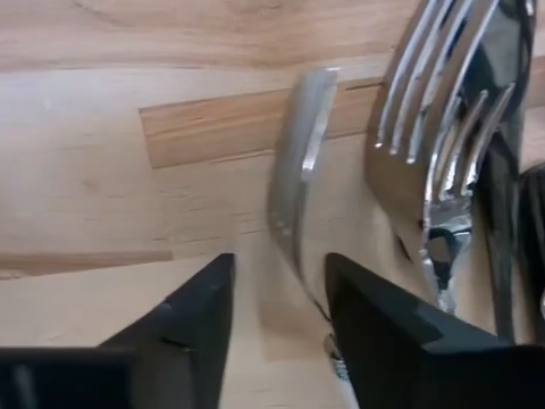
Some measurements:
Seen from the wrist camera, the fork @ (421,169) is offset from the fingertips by 3 cm to the right.
